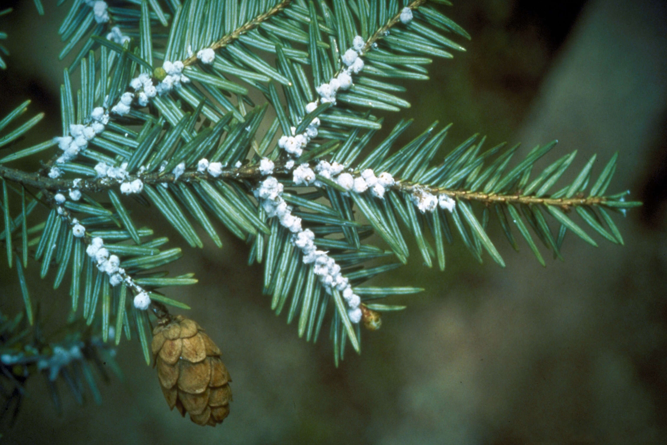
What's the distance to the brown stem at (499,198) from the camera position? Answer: 7.8cm
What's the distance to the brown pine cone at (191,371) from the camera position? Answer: 7.6cm
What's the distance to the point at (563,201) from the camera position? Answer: 7.5cm
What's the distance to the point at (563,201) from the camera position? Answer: 7.5cm
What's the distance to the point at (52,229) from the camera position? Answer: 7.7cm
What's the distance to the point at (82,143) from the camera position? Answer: 7.6cm
